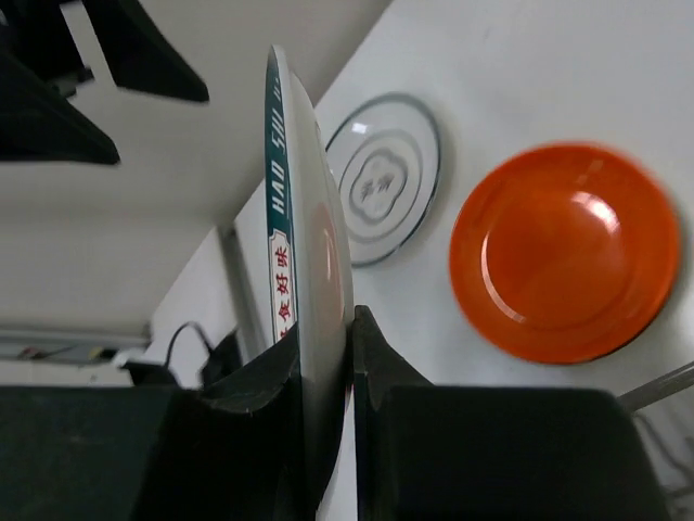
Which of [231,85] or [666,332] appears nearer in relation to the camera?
[666,332]

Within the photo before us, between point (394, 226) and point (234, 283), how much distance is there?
1.000 ft

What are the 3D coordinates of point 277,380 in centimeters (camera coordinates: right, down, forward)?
(-1.5, 2.3, 8.0)

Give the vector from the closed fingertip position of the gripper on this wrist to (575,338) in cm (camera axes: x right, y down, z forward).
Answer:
(14.5, 3.2, 12.0)

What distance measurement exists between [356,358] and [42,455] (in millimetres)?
67

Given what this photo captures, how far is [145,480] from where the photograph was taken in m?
0.029

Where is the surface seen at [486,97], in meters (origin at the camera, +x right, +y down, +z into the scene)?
(0.114, -0.141, 0.372)

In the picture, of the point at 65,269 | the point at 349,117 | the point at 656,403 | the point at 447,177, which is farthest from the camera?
the point at 65,269

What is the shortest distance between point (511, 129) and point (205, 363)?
0.516m

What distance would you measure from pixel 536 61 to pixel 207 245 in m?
0.545

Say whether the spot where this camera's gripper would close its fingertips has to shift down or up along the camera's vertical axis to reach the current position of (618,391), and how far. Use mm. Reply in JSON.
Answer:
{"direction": "down", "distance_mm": 64}

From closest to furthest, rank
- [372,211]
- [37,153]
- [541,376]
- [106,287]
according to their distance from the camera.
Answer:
[37,153] < [541,376] < [372,211] < [106,287]

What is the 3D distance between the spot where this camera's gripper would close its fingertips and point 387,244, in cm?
27.6

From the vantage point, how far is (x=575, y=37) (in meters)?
0.324

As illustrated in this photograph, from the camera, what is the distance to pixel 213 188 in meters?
0.638

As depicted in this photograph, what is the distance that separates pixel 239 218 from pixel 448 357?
16.62 inches

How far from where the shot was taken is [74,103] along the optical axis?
1.577 ft

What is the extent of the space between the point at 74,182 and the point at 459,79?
500 mm

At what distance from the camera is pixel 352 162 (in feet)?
1.589

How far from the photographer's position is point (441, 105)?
15.99 inches

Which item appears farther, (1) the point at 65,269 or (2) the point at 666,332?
(1) the point at 65,269

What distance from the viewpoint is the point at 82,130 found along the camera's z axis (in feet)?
0.658

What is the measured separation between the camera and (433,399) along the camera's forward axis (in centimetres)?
3.3

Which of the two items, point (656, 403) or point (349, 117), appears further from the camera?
point (349, 117)

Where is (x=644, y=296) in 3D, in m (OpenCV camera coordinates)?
(0.168, 0.023, 0.245)

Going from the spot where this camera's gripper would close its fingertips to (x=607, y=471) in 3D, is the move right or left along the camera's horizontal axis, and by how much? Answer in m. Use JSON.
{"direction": "right", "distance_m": 0.024}

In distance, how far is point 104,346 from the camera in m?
0.783
